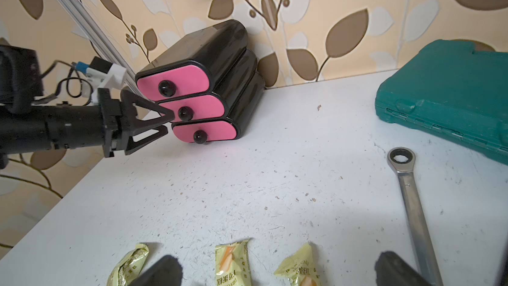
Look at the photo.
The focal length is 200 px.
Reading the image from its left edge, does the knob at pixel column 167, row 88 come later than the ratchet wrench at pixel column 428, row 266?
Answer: No
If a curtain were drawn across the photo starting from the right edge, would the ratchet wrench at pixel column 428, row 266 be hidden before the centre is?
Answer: Yes
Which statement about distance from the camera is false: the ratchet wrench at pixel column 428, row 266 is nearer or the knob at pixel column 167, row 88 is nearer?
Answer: The knob is nearer
